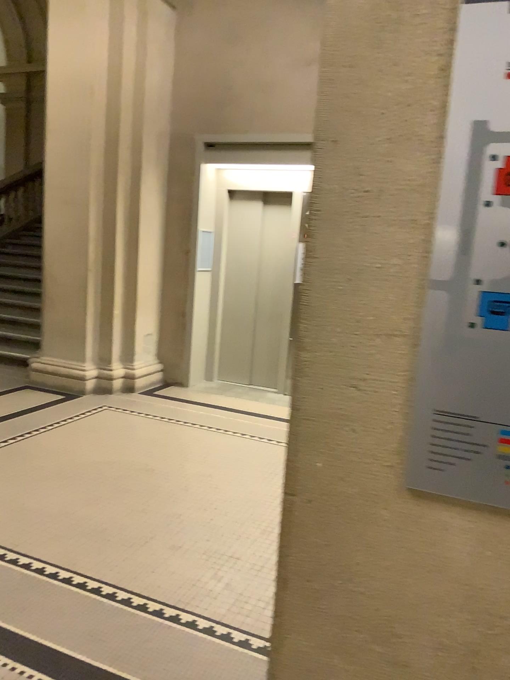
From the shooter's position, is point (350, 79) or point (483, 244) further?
point (350, 79)

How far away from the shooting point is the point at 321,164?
0.92m

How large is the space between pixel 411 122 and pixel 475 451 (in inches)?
20.1

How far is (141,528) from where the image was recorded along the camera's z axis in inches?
120

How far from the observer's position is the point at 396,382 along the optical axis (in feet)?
2.97

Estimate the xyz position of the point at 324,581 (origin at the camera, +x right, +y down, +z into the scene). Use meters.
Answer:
(0.12, 0.44, 0.99)

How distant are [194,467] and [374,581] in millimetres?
3106

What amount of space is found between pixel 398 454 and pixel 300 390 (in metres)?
0.19

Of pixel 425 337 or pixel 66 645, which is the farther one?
pixel 66 645

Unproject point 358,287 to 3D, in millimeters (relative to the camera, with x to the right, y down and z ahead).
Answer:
(169, -74, 914)

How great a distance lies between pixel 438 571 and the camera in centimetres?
92

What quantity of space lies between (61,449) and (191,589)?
1947 mm

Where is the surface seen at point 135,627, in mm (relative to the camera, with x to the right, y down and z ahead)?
(-473, 1176, 2260)

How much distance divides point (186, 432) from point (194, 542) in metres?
1.76

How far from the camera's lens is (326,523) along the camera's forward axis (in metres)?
0.98

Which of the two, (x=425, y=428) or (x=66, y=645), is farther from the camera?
(x=66, y=645)

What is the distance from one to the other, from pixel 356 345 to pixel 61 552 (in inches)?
93.9

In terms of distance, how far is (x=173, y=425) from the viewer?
15.9 ft

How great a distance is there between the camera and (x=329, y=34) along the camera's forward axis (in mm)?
891

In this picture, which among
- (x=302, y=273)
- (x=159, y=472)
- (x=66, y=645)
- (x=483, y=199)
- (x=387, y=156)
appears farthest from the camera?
(x=159, y=472)

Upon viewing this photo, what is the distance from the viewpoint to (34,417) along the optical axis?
4766 millimetres

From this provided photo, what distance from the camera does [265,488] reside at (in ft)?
12.0

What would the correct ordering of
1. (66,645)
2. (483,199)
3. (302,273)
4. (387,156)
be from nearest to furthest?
(483,199) < (387,156) < (302,273) < (66,645)
